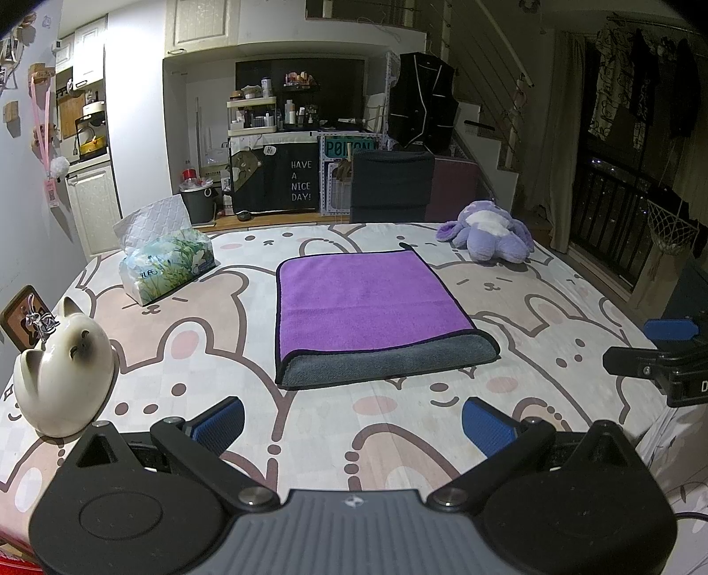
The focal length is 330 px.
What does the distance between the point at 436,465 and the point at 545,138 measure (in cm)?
334.7

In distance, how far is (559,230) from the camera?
2.628 meters

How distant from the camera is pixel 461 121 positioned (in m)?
1.945

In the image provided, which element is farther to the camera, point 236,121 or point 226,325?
point 236,121

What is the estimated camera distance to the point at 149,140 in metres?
1.608

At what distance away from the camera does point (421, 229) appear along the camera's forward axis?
807mm

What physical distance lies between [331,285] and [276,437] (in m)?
0.299

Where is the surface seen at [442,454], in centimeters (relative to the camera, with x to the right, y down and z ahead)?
(9.4, 13.8, 32.0)

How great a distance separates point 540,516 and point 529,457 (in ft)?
0.093

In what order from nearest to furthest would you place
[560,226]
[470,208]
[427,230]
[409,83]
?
[470,208] < [427,230] < [409,83] < [560,226]

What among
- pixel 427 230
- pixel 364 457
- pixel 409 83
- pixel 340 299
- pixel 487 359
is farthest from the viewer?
pixel 409 83

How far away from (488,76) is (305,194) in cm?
167.3

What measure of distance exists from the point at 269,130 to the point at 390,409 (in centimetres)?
214.4

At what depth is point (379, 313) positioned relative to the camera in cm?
50.5

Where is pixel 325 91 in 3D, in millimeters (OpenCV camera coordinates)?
(-203, -1738, 2029)

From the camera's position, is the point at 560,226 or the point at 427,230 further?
the point at 560,226

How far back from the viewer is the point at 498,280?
2.040 feet

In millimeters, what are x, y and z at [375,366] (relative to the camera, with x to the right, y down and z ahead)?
(27, 52, 402)

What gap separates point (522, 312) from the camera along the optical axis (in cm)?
53.7

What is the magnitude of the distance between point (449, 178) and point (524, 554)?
89.06 inches

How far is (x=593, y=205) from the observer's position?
7.671 ft

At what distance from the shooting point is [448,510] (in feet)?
0.184

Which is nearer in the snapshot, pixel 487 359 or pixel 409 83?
pixel 487 359
